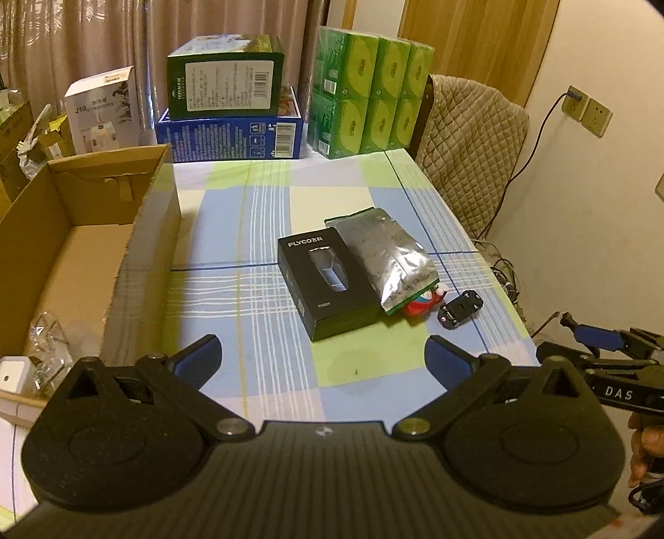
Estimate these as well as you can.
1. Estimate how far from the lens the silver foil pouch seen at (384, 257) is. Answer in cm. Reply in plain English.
The silver foil pouch seen at (384, 257) sits about 36.6 cm away.
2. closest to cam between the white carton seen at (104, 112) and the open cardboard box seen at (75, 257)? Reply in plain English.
The open cardboard box, it seems.
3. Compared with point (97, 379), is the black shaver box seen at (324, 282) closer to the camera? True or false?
false
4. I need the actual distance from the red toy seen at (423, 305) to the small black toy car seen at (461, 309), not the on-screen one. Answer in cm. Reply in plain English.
It's about 6.5 cm.
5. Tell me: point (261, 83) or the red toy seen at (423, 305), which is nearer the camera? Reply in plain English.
The red toy seen at (423, 305) sits closer.
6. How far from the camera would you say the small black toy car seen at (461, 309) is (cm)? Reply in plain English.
Close to 36.9 cm.
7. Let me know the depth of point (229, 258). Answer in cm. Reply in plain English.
Looks like 40.0 cm.
